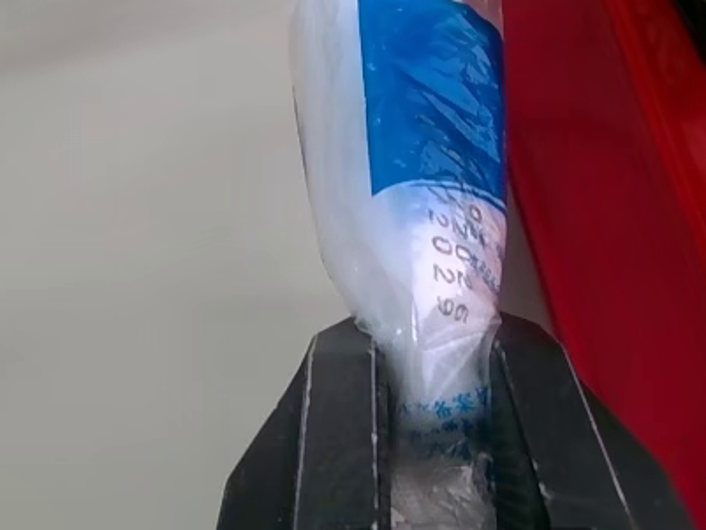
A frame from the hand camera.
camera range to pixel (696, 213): 0.132 metres
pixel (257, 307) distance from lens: 0.142 metres
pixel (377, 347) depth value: 0.080 metres
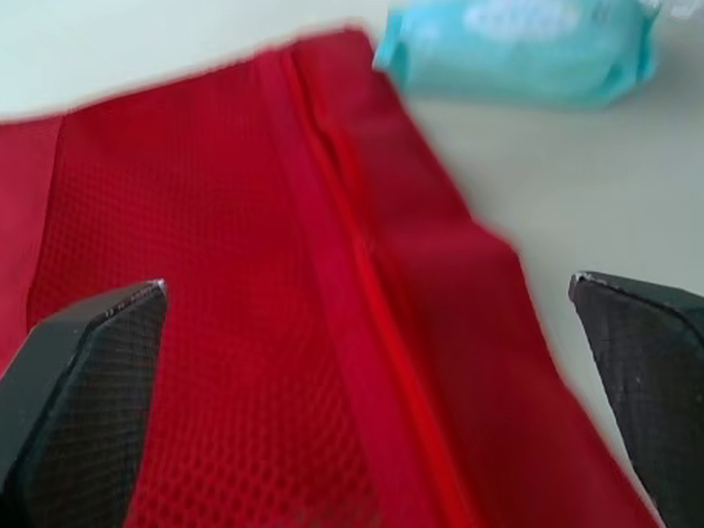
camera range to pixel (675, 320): 0.076 metres
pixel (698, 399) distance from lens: 0.072 metres
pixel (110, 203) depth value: 0.207 metres
